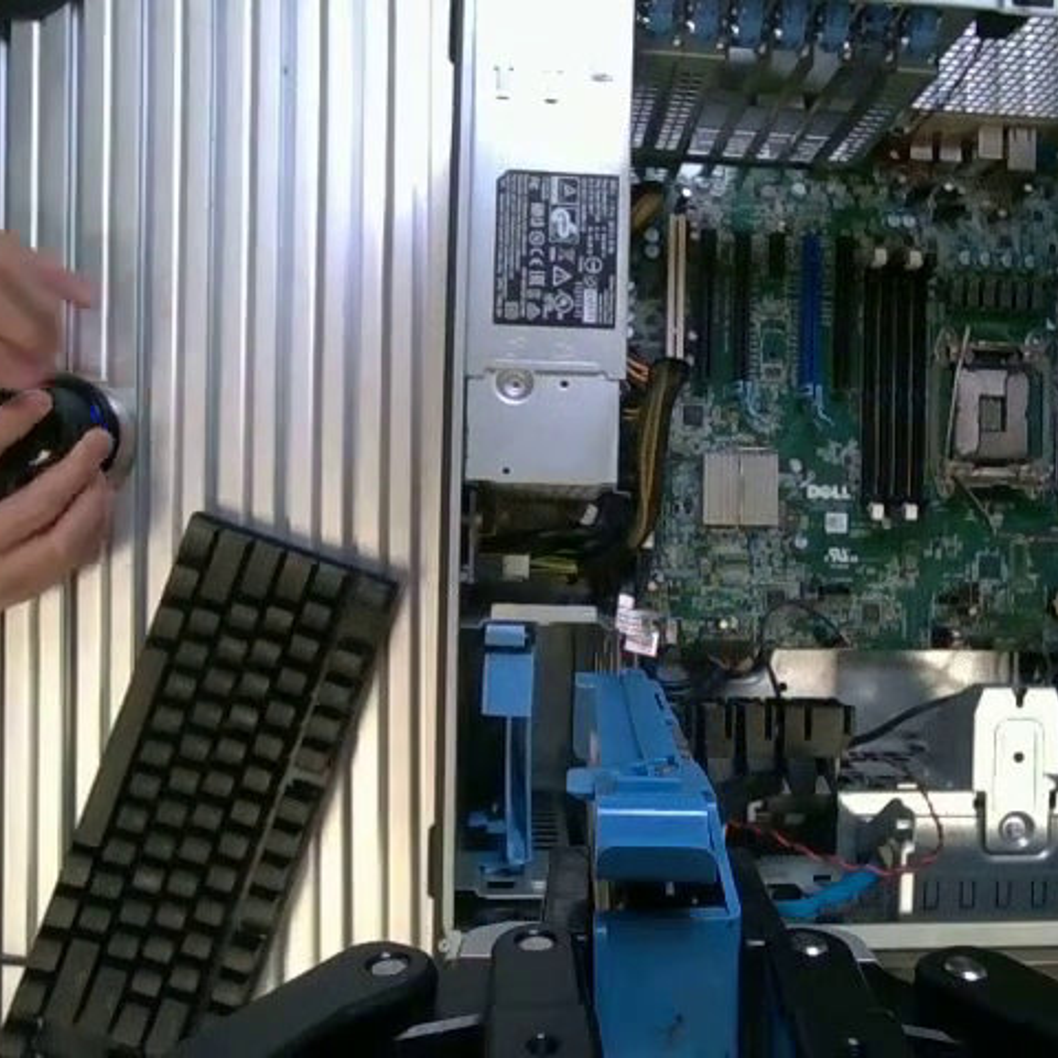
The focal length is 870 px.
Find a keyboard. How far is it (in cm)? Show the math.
Location: (210, 772)
Endpoints: (95, 782), (296, 856)
Size in the image = sqrt((296 - 95)^2 + (856 - 782)^2) = 214 px
Real size: about 11.6 cm
Depth = focal length * real size / size in the image = 870 * 11.6 / 214 = 47.2 cm
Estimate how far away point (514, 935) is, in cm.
10.1
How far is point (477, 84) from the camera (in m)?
0.352
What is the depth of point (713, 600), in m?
0.508
